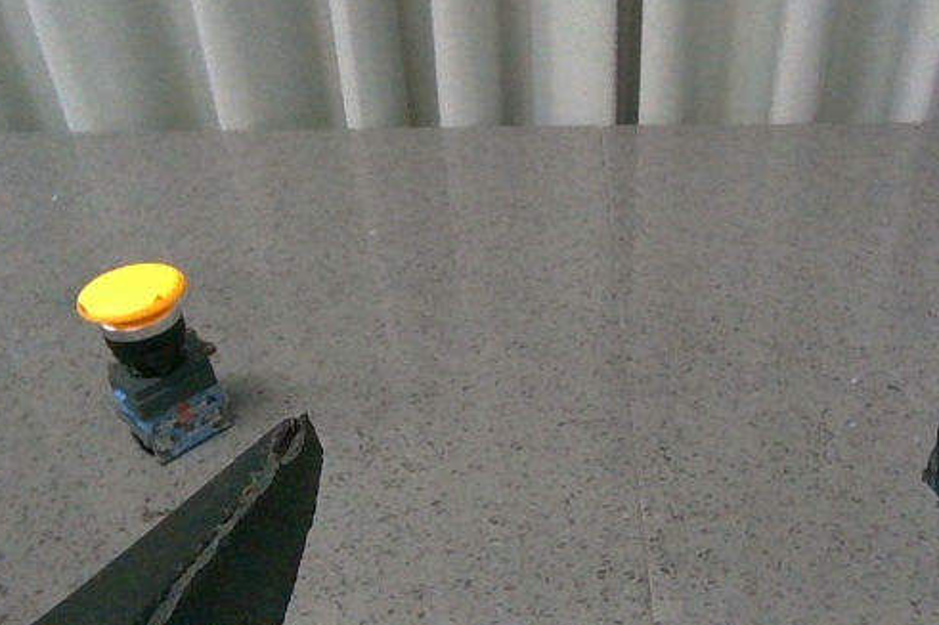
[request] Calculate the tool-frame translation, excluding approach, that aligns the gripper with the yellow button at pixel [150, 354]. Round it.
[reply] Left by 16 cm, down by 11 cm
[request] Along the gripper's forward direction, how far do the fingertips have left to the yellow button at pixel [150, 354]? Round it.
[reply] 16 cm
